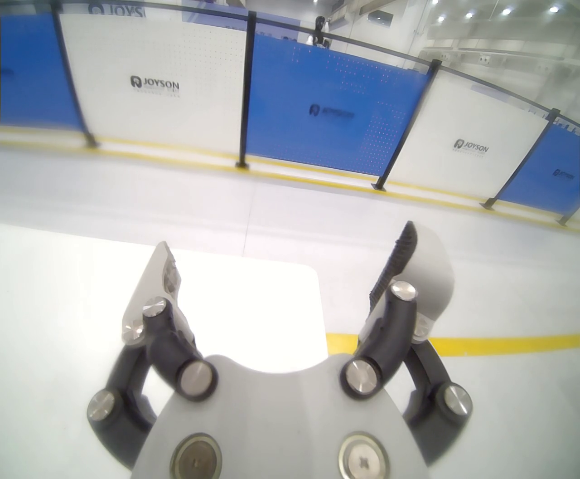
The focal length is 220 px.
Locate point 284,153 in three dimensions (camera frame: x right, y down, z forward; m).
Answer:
(-0.021, -0.736, 2.096)

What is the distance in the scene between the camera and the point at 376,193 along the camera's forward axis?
6.984 feet

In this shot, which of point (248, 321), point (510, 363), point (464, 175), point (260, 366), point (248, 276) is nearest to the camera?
point (260, 366)

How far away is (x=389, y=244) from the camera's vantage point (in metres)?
1.603

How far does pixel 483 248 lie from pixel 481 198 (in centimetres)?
114.9

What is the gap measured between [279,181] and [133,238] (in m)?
1.207

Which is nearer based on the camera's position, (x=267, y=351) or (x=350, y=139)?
(x=267, y=351)

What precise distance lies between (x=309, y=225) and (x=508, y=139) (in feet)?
7.512

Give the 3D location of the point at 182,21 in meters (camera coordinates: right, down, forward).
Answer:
(-0.737, -1.473, 1.435)

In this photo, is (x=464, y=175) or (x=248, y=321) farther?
(x=464, y=175)

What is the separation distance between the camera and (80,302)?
351 millimetres

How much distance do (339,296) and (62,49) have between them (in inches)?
107.64

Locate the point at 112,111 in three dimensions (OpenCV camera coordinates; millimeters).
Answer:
(-1533, -1043, 1824)

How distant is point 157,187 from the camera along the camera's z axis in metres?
1.653

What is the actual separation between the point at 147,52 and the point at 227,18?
66.4 cm

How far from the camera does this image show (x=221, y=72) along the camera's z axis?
1.662 meters

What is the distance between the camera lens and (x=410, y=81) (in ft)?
5.677

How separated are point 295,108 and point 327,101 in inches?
10.89

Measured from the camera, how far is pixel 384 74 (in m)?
1.698

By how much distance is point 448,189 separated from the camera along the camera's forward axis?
2423 millimetres

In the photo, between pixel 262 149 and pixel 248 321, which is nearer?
pixel 248 321

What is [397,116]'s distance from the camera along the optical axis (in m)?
1.903

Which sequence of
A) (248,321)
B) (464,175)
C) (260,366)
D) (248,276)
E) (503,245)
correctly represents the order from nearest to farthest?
1. (260,366)
2. (248,321)
3. (248,276)
4. (503,245)
5. (464,175)
